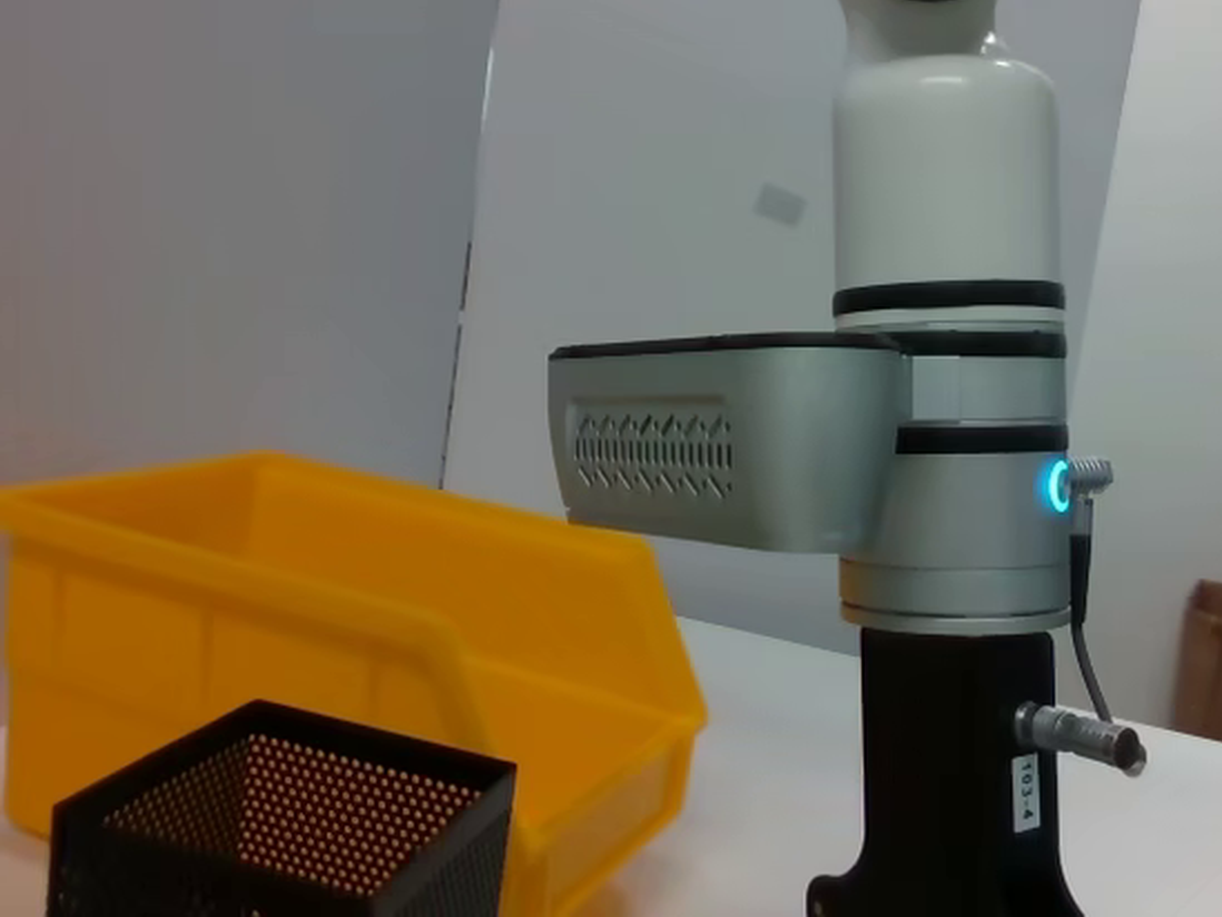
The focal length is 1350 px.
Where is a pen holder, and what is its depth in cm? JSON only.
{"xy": [272, 820], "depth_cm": 33.7}
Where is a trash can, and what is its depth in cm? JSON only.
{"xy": [334, 606], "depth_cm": 40.4}
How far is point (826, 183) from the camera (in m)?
0.863
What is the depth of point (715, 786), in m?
0.591
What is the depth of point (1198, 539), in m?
2.444
